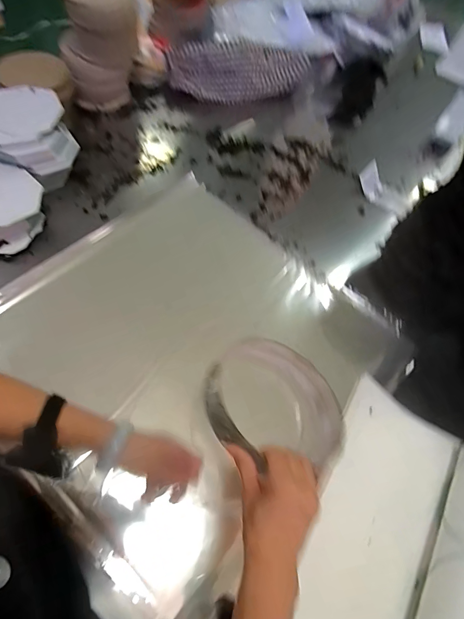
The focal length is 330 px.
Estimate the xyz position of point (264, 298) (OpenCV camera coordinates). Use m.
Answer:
(0.050, -0.007, 0.618)

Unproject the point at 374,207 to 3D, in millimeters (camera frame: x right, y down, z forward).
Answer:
(300, -203, 843)

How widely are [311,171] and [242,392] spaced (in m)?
0.590

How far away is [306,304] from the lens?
0.652 meters

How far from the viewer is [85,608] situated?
0.327 meters

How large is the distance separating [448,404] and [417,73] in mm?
1059

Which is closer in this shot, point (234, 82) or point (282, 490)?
point (282, 490)

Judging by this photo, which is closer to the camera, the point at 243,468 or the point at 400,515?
the point at 243,468

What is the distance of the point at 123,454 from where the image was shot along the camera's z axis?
1.188ft

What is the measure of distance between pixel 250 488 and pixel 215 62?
3.278 ft

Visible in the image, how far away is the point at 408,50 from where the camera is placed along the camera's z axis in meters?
1.276

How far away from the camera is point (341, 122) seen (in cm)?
103.6

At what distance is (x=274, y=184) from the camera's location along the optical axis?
2.728 ft

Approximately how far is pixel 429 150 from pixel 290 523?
106.6 centimetres

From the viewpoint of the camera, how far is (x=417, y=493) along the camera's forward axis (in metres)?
0.507

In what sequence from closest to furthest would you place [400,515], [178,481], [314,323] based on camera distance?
[178,481], [400,515], [314,323]

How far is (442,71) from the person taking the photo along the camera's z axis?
129.7 centimetres

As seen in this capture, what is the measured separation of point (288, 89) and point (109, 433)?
1.025 meters

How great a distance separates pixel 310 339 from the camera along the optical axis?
0.899m

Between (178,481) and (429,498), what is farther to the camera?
(429,498)

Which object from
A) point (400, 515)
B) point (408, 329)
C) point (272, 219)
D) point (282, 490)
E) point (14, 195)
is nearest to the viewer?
point (282, 490)

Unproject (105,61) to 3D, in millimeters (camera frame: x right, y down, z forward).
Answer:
(-301, -541, 808)

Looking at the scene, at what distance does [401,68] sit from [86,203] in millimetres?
1089
